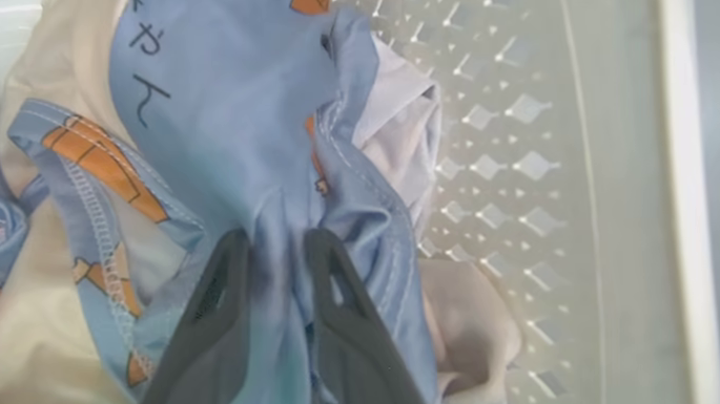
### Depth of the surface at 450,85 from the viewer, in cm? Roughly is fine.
~13 cm

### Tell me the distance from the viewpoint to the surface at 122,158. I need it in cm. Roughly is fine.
~13 cm

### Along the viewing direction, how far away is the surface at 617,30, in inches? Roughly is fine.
~4 in

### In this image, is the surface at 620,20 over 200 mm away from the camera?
no

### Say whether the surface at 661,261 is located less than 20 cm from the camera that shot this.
yes

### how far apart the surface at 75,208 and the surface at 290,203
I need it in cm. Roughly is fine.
~6 cm

